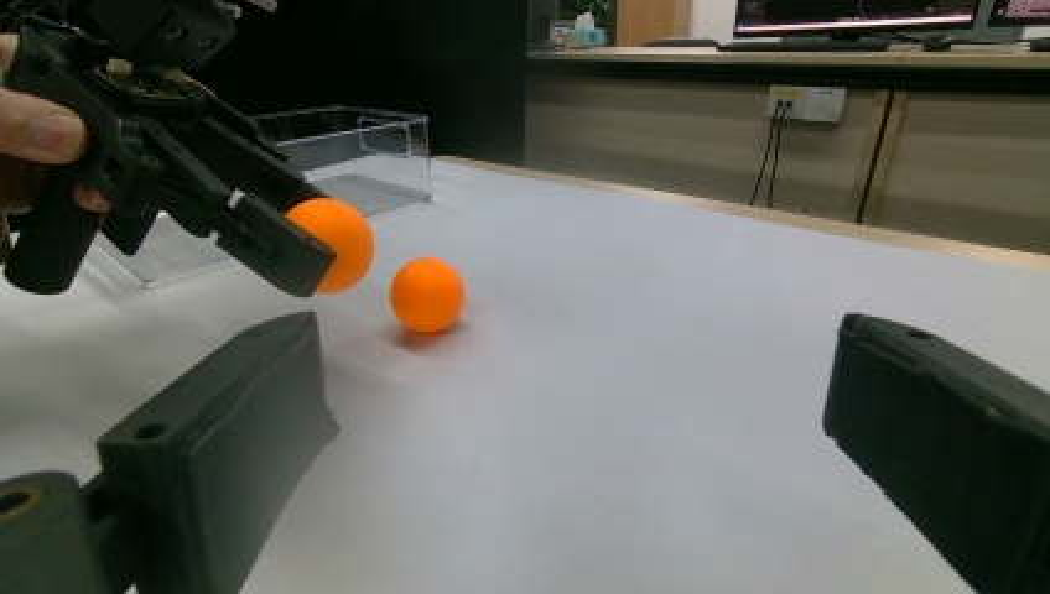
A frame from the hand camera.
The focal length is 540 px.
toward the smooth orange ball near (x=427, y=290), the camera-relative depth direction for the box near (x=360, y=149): closer
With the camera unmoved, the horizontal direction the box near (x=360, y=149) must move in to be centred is right.
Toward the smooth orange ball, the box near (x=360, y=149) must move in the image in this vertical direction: down.
